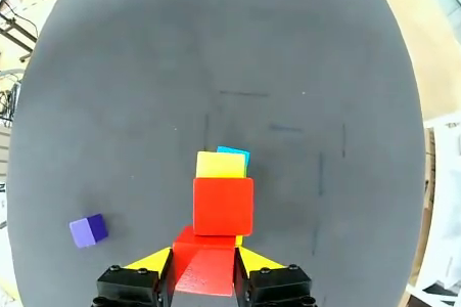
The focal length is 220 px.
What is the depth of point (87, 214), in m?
0.229
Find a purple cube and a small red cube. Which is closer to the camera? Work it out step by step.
Purple cube: at (88, 230), depth ≈ 19.7 cm
Small red cube: at (222, 199), depth ≈ 10.2 cm
Comparison: 10.2 < 19.7
Answer: small red cube
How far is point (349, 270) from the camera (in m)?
0.215
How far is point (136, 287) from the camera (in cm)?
7.1
